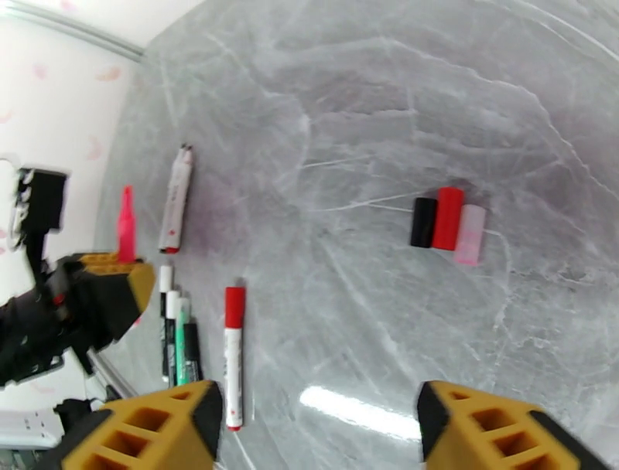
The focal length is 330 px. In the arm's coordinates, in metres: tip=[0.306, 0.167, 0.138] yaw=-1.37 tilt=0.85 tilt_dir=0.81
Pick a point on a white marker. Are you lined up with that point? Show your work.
White marker: at (234, 363)
Where the gripper would land if it went straight down: (432, 342)
Offset right in the picture ≈ -0.173 m
Offset up in the picture ≈ -0.029 m
Picture right, in the arm's axes = (cos(yaw), sin(yaw)) = (cos(-1.37), sin(-1.37)) = (0.199, -0.980)
Picture up, in the arm's axes = (-sin(yaw), cos(yaw)) = (0.980, 0.199)
Move = offset right × picture right + offset up × picture up = -0.173 × (0.199, -0.980) + (-0.029) × (0.980, 0.199) = (-0.063, 0.164) m
Target = tip + move = (0.306, 0.167) + (-0.063, 0.164) = (0.243, 0.331) m
Distance to move = √((-0.063)² + 0.164²) = 0.176 m
Lined up (within 0.02 m)? 0.176 ≥ 0.02, so no
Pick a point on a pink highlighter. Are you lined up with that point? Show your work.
Pink highlighter: at (125, 216)
Where the gripper would land if it went straight down: (432, 342)
Offset right in the picture ≈ -0.192 m
Offset up in the picture ≈ 0.090 m
Picture right, in the arm's axes = (cos(yaw), sin(yaw)) = (cos(-1.37), sin(-1.37)) = (0.199, -0.980)
Picture up, in the arm's axes = (-sin(yaw), cos(yaw)) = (0.980, 0.199)
Move = offset right × picture right + offset up × picture up = -0.192 × (0.199, -0.980) + 0.090 × (0.980, 0.199) = (0.050, 0.206) m
Target = tip + move = (0.306, 0.167) + (0.050, 0.206) = (0.356, 0.373) m
Distance to move = √(0.050² + 0.206²) = 0.212 m
Lined up (within 0.02 m)? 0.212 ≥ 0.02, so no
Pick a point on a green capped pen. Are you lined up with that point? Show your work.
Green capped pen: at (179, 340)
Where the gripper would land if it went straight down: (432, 342)
Offset right in the picture ≈ -0.265 m
Offset up in the picture ≈ -0.019 m
Picture right, in the arm's axes = (cos(yaw), sin(yaw)) = (cos(-1.37), sin(-1.37)) = (0.199, -0.980)
Picture up, in the arm's axes = (-sin(yaw), cos(yaw)) = (0.980, 0.199)
Move = offset right × picture right + offset up × picture up = -0.265 × (0.199, -0.980) + (-0.019) × (0.980, 0.199) = (-0.071, 0.256) m
Target = tip + move = (0.306, 0.167) + (-0.071, 0.256) = (0.235, 0.423) m
Distance to move = √((-0.071)² + 0.256²) = 0.266 m
Lined up (within 0.02 m)? 0.266 ≥ 0.02, so no
